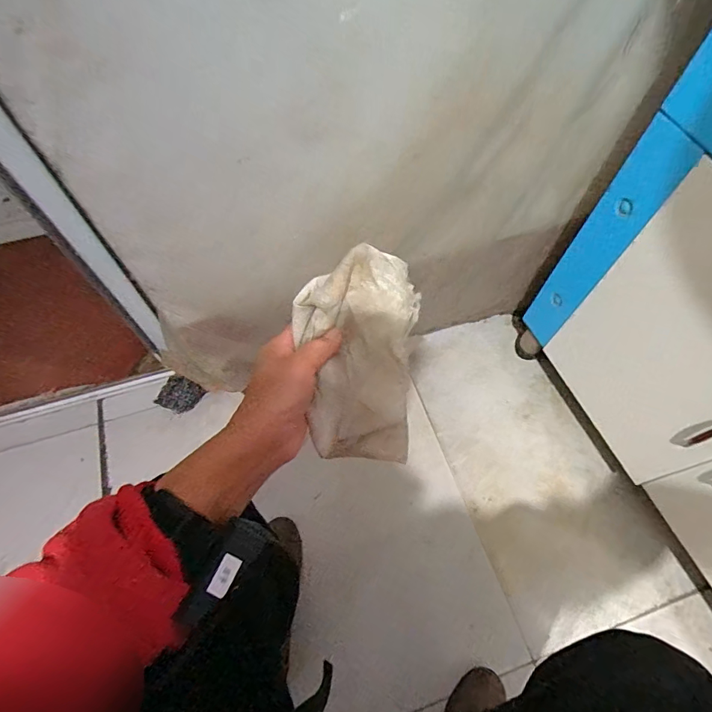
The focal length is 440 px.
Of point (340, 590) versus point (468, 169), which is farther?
point (340, 590)

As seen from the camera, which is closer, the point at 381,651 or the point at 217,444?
the point at 217,444

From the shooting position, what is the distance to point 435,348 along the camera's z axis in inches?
37.36

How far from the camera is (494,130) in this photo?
517mm

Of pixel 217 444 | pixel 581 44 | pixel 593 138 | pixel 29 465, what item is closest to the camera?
pixel 217 444

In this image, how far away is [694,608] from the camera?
723mm

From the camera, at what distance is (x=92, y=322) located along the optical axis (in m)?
0.795

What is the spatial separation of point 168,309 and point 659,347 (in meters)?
0.675

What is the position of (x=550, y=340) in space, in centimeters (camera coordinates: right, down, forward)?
(36.0, -2.8, 81.5)

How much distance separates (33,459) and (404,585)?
731 mm

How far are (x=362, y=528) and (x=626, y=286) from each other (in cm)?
57.1

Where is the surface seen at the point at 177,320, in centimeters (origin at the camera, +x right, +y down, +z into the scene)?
(-25.6, -5.0, 63.1)

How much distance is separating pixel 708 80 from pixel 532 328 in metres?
0.478

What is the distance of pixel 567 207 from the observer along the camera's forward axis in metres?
0.706

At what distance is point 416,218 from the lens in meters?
0.573

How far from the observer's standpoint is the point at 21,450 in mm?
827

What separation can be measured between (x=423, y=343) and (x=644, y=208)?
0.486 m

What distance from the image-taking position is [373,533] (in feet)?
2.575

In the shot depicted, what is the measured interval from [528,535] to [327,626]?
375mm

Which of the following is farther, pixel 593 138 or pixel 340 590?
pixel 340 590

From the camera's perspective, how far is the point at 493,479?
0.809 meters

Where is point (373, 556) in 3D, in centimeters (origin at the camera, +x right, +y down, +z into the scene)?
(3.0, 35.1, 77.0)

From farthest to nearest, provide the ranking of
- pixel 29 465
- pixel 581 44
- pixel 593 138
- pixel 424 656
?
pixel 29 465 > pixel 424 656 > pixel 593 138 > pixel 581 44
